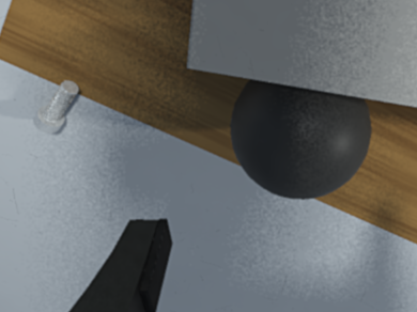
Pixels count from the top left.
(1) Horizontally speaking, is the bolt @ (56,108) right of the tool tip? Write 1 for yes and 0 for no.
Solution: 0
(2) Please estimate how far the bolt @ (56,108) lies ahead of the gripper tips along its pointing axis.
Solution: about 11 cm
